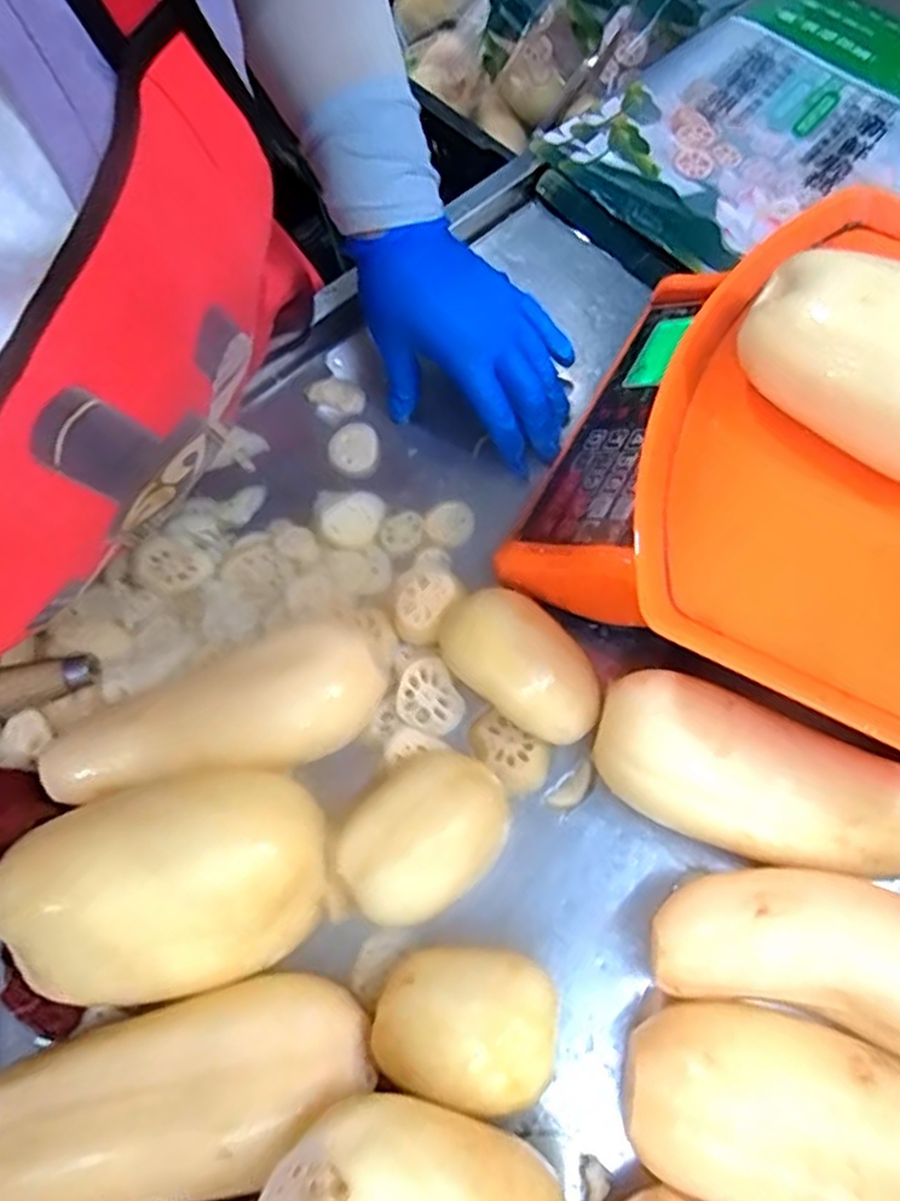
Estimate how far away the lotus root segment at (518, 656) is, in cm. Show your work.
Edge pixels: (453, 605), (595, 725)
Real size ≈ 9.8 cm
Size in pixels = √((595 - 453)² + (725 - 605)²) = 186 px
Focal length ≈ 770 px
Depth = focal length · real size / size in pixels = 770 · 9.8 / 186 = 40.6 cm
